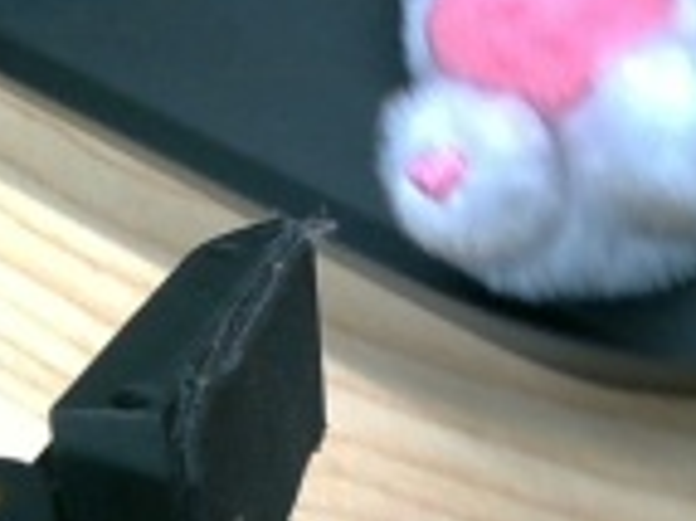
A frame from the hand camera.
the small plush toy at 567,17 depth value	12.8 centimeters
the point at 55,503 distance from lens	7.4 centimeters
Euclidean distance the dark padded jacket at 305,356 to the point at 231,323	No dark padded jacket in this image
